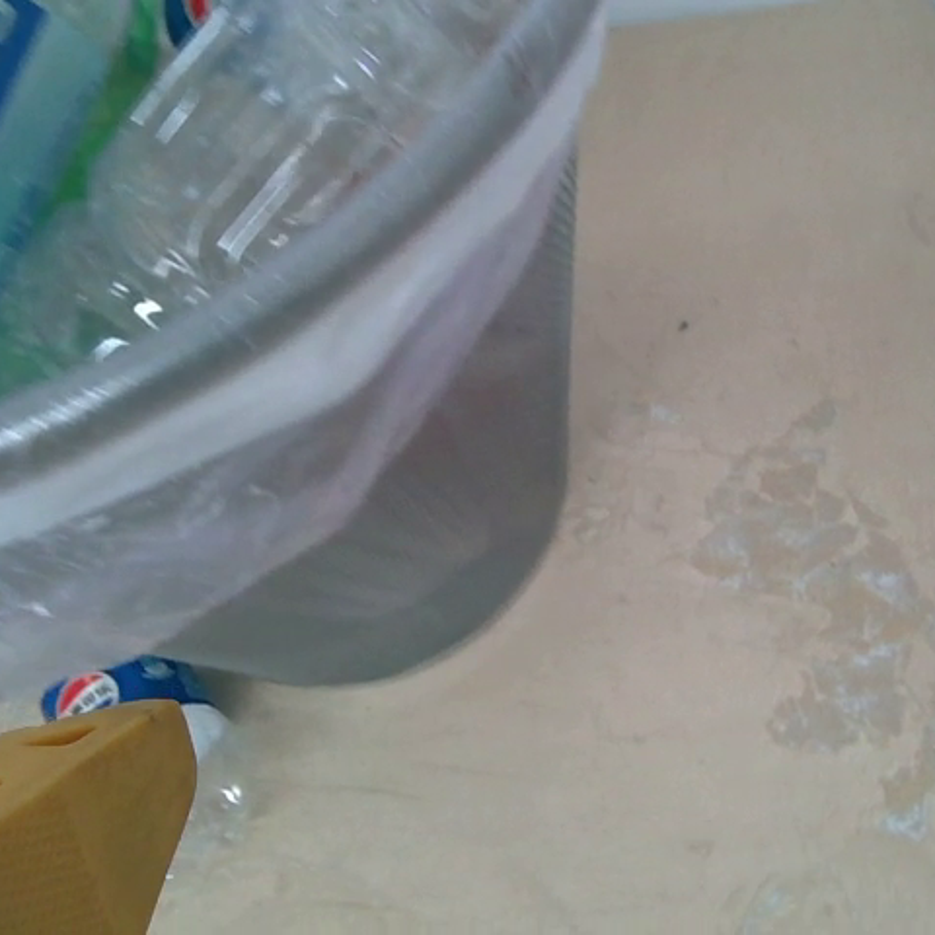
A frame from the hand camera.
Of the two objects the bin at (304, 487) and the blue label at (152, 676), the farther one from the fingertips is the blue label.
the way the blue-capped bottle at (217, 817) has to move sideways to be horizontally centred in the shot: right.
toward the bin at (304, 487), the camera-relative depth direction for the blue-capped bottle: closer
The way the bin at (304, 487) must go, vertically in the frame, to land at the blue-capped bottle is down.
